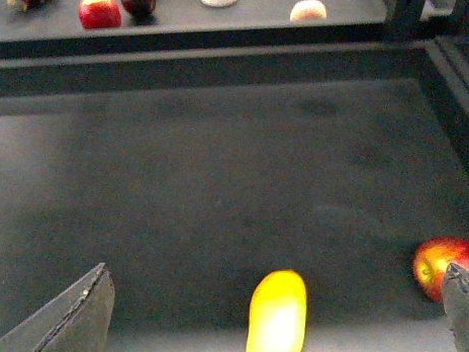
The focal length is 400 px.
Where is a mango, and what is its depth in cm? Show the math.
Pixel: (278, 323)
Edge pixels: (248, 321), (305, 326)
Size in pixels = sqrt((305 - 248)**2 + (326 - 321)**2) = 57 px
True size ~ 6.1 cm
Distance from the camera = focal length * true size / size in pixels = 400 * 6.1 / 57 = 42.8 cm
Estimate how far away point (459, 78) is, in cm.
69.9
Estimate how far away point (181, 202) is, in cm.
59.2
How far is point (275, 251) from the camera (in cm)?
53.2
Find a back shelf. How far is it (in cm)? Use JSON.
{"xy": [247, 12], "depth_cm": 95.7}
